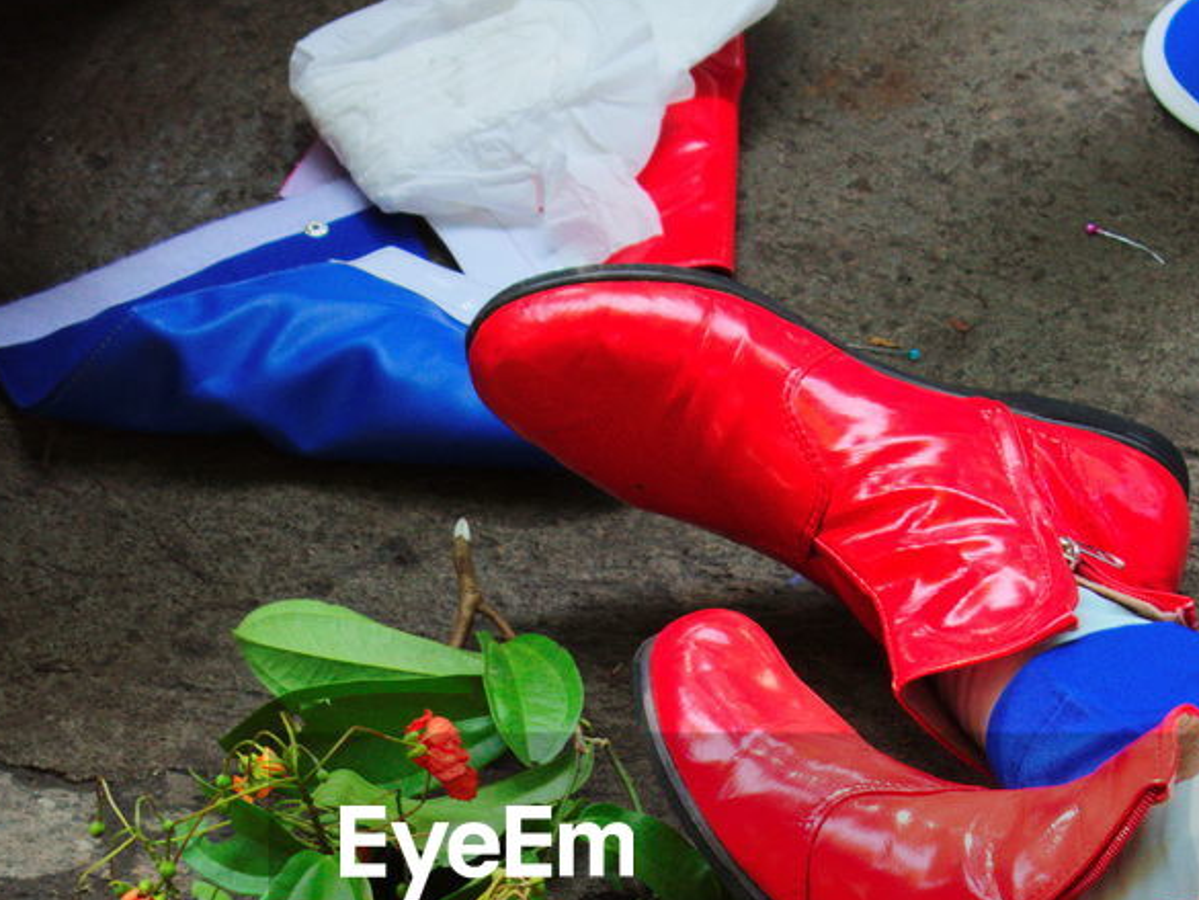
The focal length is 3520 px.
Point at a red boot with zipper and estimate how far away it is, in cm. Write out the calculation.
Location: (839, 462)
Edges: (472, 324), (1185, 597)
Span in pixels = sqrt((1185 - 472)^2 + (597 - 324)^2) = 763 px
Real span ≈ 26.9 cm
Distance from the camera = focal length * real span / span in pixels = 3520 * 26.9 / 763 = 124.1 cm
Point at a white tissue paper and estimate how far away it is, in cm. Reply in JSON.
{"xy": [527, 83], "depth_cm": 148.7}
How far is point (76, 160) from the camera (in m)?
1.546
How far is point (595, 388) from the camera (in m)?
1.252
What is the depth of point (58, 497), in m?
1.378
